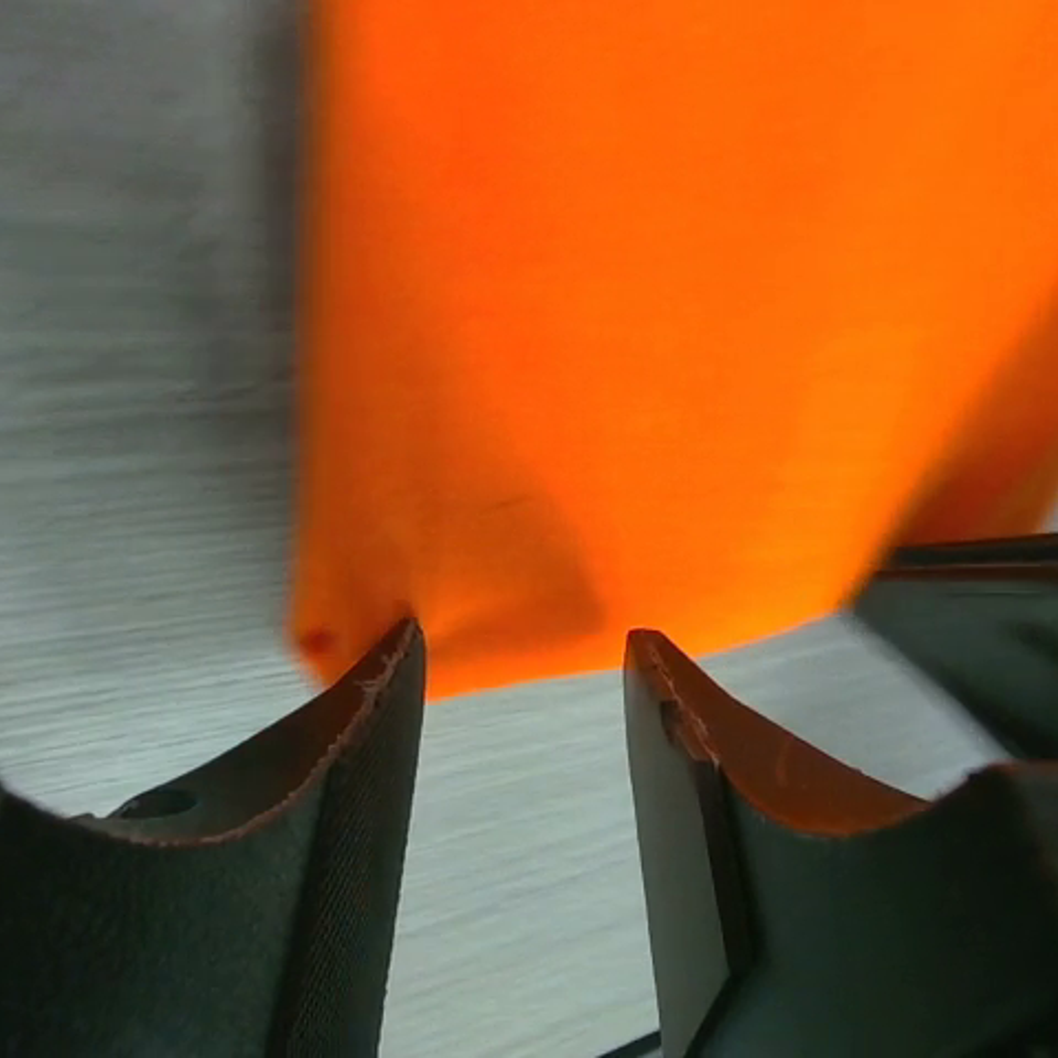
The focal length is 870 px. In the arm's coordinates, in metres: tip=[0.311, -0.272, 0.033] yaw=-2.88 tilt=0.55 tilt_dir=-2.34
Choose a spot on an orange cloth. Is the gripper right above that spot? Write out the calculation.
Orange cloth: at (706, 298)
Going straight down, the gripper lands at: (496, 596)
Offset right in the picture ≈ 0.040 m
Offset up in the picture ≈ 0.050 m
Picture right, in the arm's axes = (cos(yaw), sin(yaw)) = (cos(-2.88), sin(-2.88)) = (-0.966, -0.259)
Picture up, in the arm's axes = (-sin(yaw), cos(yaw)) = (0.259, -0.966)
Move = offset right × picture right + offset up × picture up = 0.040 × (-0.966, -0.259) + 0.050 × (0.259, -0.966) = (-0.026, -0.059) m
New position = tip + move = (0.311, -0.272) + (-0.026, -0.059) = (0.285, -0.331) m
Distance to move = √((-0.026)² + (-0.059)²) = 0.064 m
Lined up (within 0.02 m)? 0.064 ≥ 0.02, so no
